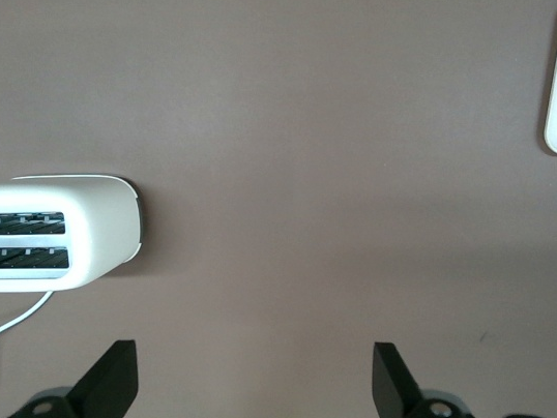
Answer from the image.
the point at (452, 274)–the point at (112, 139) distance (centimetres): 55.4
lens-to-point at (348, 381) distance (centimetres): 63.9
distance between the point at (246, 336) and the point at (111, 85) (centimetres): 43.3
